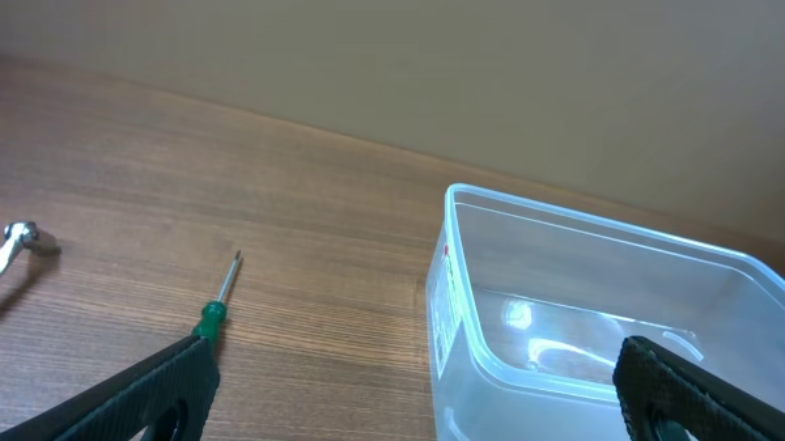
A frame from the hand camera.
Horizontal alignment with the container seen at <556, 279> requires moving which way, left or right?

Right.

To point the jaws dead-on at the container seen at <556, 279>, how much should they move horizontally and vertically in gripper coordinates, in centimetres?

Right 12.5 cm, down 15.6 cm.

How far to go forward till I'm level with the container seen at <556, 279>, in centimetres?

About 24.6 cm.

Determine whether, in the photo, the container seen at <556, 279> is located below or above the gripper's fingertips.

Above.

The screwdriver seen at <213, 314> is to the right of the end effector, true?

Nope.

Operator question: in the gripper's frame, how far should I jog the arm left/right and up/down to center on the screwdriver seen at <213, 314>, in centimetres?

Left 13.3 cm, down 11.2 cm.

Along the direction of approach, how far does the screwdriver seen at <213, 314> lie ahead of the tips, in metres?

About 0.145 m.

